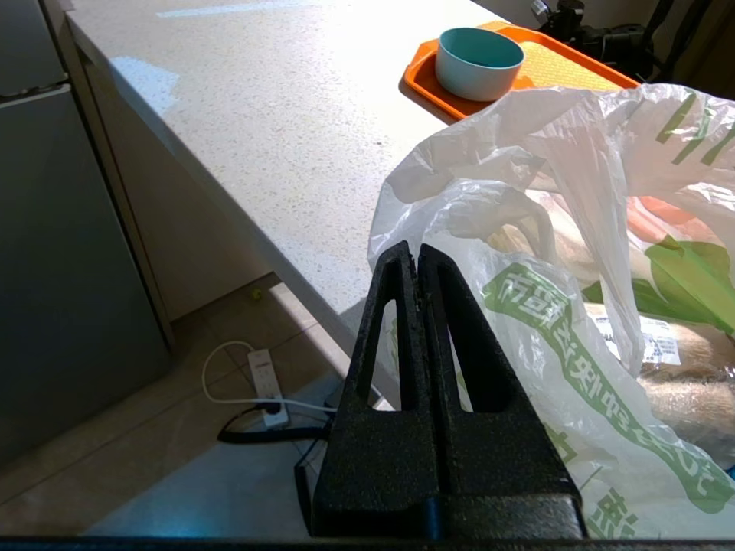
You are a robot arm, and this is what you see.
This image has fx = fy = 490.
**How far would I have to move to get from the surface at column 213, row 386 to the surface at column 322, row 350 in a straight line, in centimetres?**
29.0 centimetres.

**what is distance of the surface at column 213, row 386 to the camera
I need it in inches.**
48.0 inches.

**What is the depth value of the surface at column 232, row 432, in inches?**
45.2 inches.

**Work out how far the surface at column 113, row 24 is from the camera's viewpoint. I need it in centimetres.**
66.5 centimetres.

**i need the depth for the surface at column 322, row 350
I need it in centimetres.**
132.4 centimetres.

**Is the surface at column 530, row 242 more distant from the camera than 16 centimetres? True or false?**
True.

